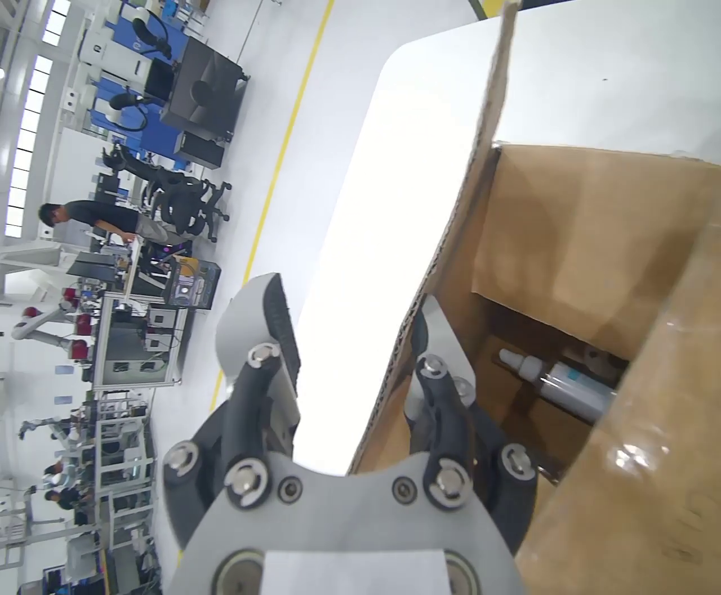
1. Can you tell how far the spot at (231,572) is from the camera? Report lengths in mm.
47 millimetres, roughly.
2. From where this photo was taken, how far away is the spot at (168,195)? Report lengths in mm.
Depth: 2404 millimetres.
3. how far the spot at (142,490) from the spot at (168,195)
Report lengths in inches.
Looks like 150.8 inches.
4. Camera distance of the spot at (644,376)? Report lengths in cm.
Roughly 11.9 centimetres.
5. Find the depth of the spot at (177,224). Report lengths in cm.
264.4 centimetres or so.
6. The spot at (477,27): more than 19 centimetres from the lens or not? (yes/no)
Yes.
